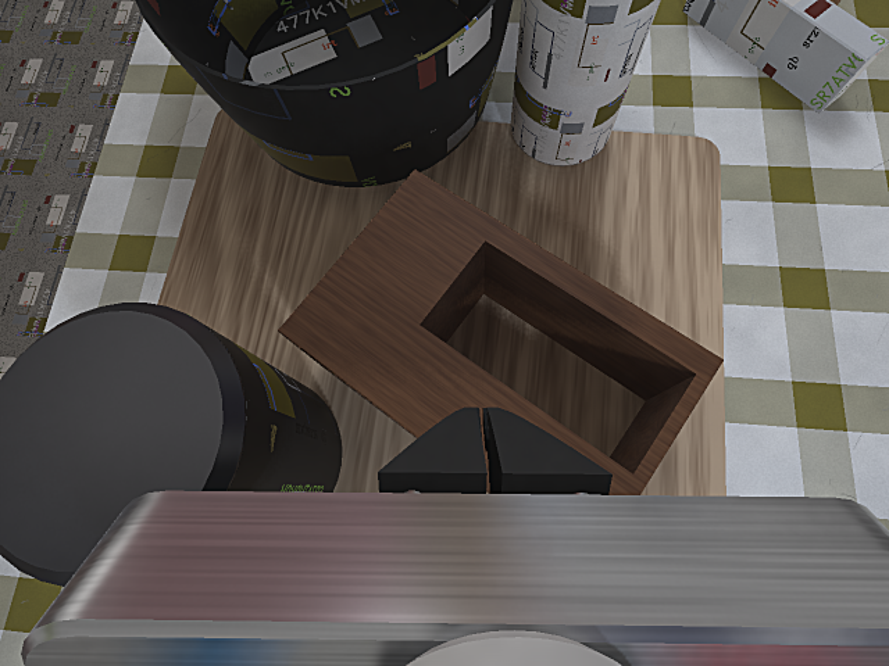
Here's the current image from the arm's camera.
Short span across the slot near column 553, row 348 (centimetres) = 4
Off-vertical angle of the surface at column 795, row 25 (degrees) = 0
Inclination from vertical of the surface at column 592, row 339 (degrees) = 0
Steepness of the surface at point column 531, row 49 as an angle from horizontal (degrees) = 90
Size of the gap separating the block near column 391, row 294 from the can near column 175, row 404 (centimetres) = 1
